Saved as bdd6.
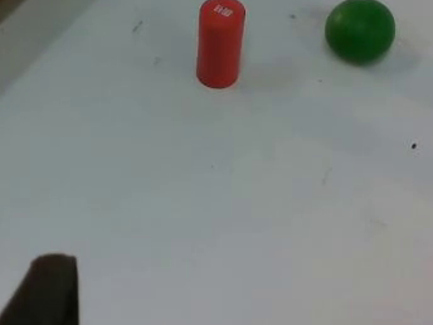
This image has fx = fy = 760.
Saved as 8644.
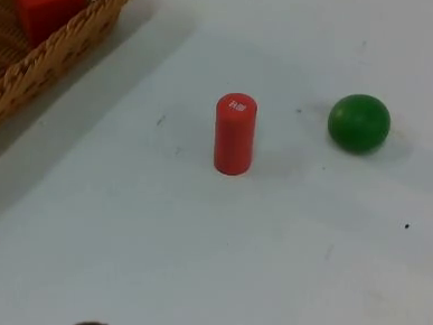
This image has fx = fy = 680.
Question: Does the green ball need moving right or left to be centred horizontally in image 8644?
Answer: left

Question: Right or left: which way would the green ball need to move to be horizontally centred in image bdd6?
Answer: left

